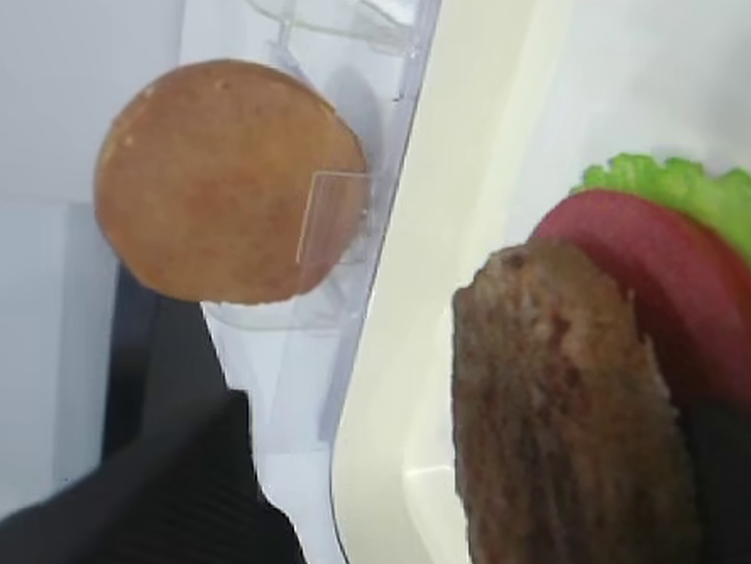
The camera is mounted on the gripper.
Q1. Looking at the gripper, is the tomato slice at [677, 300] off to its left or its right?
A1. right

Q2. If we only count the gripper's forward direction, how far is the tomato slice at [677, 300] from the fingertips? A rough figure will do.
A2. roughly 2 cm

